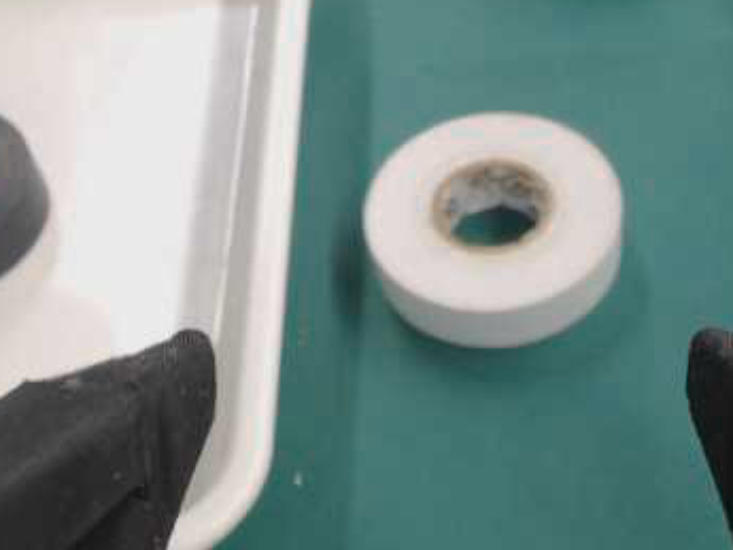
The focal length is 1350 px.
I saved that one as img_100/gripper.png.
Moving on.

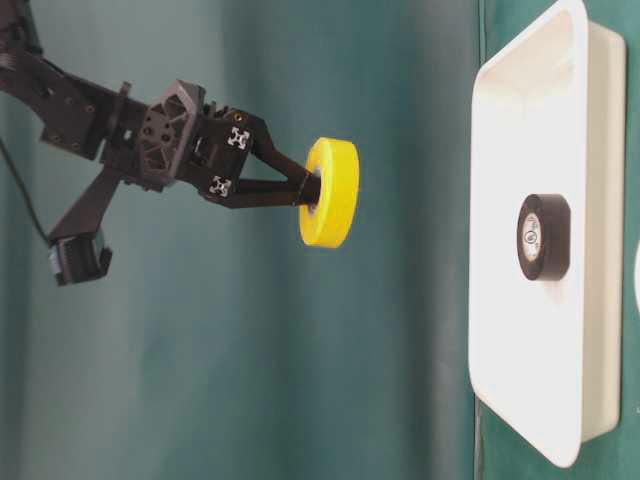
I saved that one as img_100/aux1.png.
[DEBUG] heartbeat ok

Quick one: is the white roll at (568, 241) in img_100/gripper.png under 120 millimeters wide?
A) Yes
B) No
A
